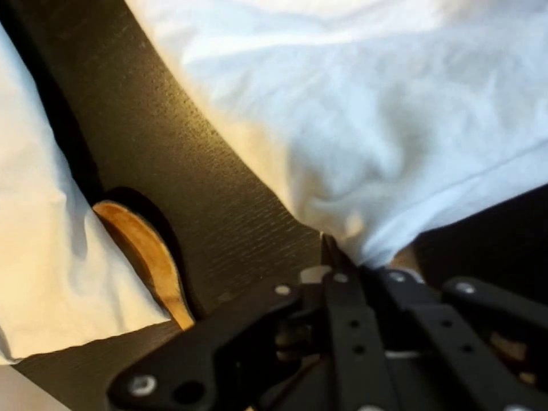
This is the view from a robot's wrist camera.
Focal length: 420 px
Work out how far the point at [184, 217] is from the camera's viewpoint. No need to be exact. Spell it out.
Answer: Twenty-eight centimetres
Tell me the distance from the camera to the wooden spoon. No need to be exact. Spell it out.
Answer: Twenty-nine centimetres
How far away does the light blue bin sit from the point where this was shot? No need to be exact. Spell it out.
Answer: No light blue bin in this image
